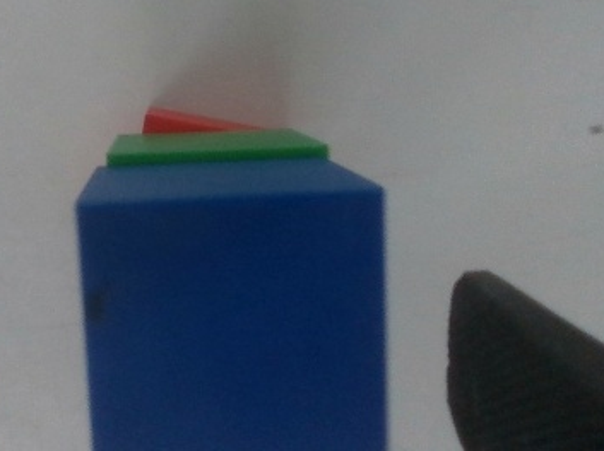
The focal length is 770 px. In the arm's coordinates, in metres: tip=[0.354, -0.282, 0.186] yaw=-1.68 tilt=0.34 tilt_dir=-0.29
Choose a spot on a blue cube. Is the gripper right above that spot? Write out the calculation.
Blue cube: pixel (233, 246)
Going straight down, the gripper lands at: (207, 266)
Error right in the picture ~ 0.006 m
Error up in the picture ~ 0.004 m
Picture right, in the arm's axes = (cos(yaw), sin(yaw)) = (cos(-1.68), sin(-1.68)) = (-0.109, -0.994)
Picture up, in the arm's axes = (-sin(yaw), cos(yaw)) = (0.994, -0.109)
Move = error right * picture right + error up * picture up = 0.006 * (-0.109, -0.994) + 0.004 * (0.994, -0.109) = (0.003, -0.006) m
New position = tip + move = (0.354, -0.282) + (0.003, -0.006) = (0.357, -0.288) m
Length of the move = sqrt(0.003**2 + (-0.006)**2) = 0.007 m
Lined up (within 0.02 m)? 0.007 < 0.02, so yes
